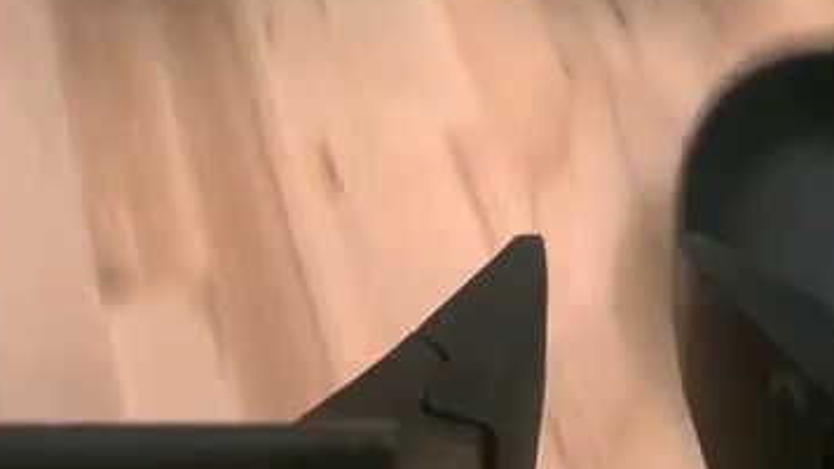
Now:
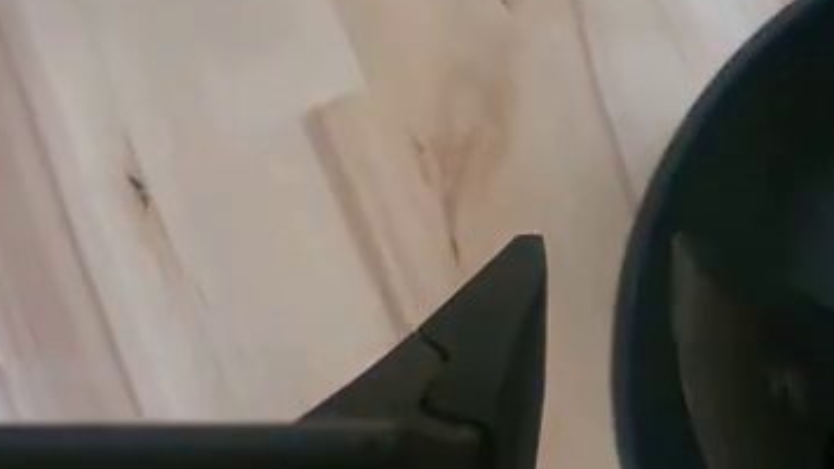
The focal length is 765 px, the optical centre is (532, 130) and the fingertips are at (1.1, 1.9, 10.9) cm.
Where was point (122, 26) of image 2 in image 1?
[330, 72]
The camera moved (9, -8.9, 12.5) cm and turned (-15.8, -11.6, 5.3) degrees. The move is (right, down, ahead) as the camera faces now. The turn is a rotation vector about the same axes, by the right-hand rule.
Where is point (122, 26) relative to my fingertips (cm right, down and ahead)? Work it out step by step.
Match in image 1: (330, 72)
Lens distortion: small
With the camera's turn undone = (330, 72) rotated by (15.8, 11.6, -5.3) degrees = (469, -132)
Parallax in x = 469 − 122 = 347 px
Pixels from centre = 469 − 532 = -63 px
Depth = (focal length × move right − pixels from centre × move ahead) / parallax = (765 × 9 − (-63) × 12.5) / 347 = (6885 − (-787.5)) / 347 = 7672.5 / 347 = 22.1 cm
Right of the camera = (x − centre x) × depth / focal length = (122 − 532) × 22.1 / 765 = -11.8 cm
Down from the camera = (y − centre y) × depth / focal length = (26 − 130) × 22.1 / 765 = -3.0 cm
From the fingertips = (right, down, depth) − fingertips = (-11.8, -3.0, 22.1) − (1.1, 1.9, 10.9) = (-12.9, -4.9, 11.2) cm
Between the fingers? no
